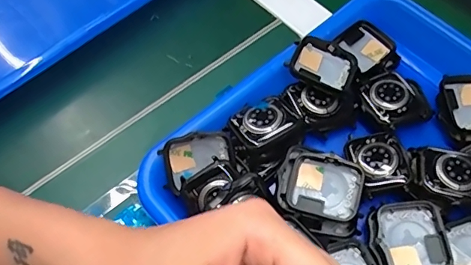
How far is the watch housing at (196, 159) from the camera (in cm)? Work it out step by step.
Endpoints: (166, 173), (225, 133)
Real span ≈ 4.4 cm
Span in the image = √((225 − 166)² + (173 − 133)²) = 71 px
Focal length ≈ 450 px
Distance = focal length × real span / span in the image = 450 × 4.4 / 71 = 27.9 cm
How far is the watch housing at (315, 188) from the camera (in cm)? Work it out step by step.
Endpoints: (278, 172), (361, 194)
Real span ≈ 5.1 cm
Span in the image = √((361 − 278)² + (194 − 172)²) = 86 px
Distance = focal length × real span / span in the image = 450 × 5.1 / 86 = 26.7 cm
